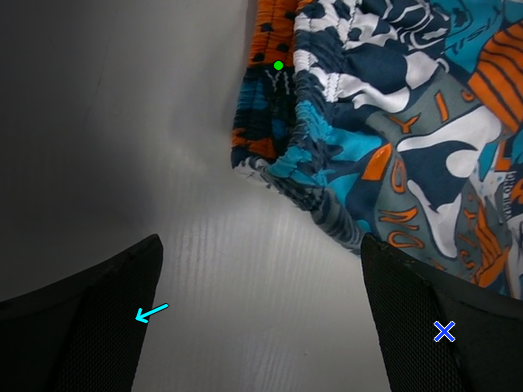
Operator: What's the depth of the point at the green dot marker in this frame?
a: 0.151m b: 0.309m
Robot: a: 0.151m
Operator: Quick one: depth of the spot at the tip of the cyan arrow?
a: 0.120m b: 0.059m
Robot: a: 0.120m
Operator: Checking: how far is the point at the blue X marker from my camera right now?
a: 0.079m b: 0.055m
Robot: a: 0.079m
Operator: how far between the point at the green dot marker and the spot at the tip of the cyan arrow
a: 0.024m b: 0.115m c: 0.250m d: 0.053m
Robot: b: 0.115m
